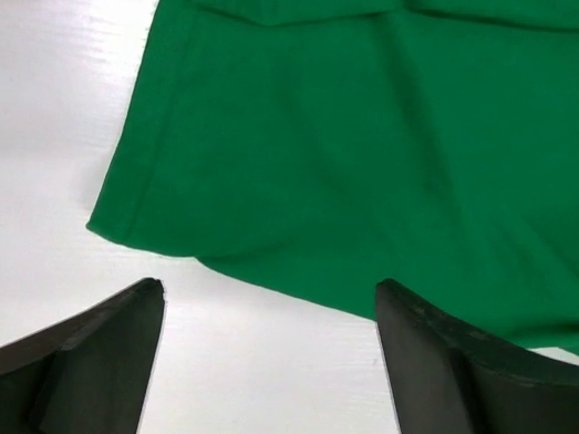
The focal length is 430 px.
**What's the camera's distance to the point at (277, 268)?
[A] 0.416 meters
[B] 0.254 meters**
[B]

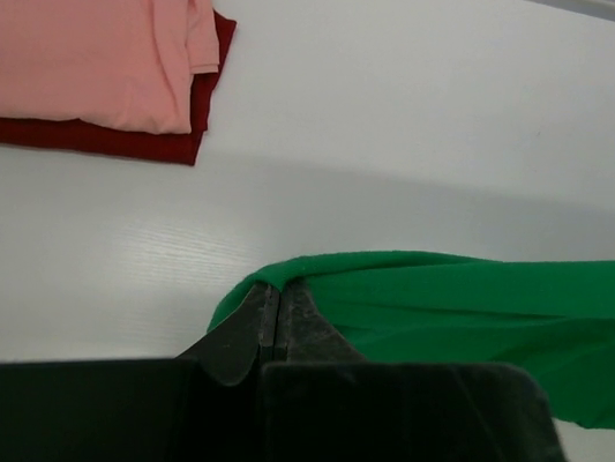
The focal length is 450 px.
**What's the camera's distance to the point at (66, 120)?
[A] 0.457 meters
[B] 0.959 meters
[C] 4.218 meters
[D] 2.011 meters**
[A]

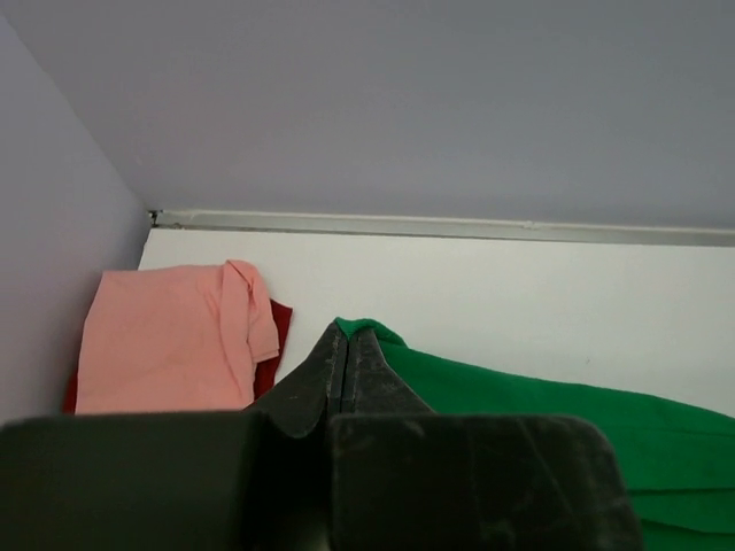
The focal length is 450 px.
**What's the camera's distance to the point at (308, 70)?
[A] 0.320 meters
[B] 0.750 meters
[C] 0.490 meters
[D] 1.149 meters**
[C]

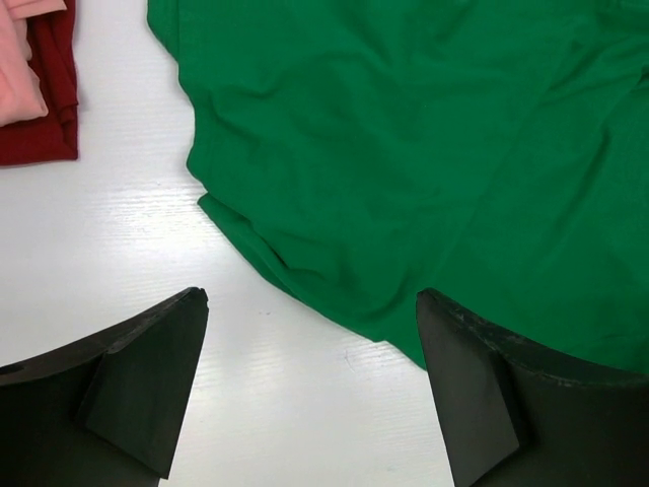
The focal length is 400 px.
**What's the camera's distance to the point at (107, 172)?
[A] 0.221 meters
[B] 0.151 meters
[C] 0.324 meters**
[C]

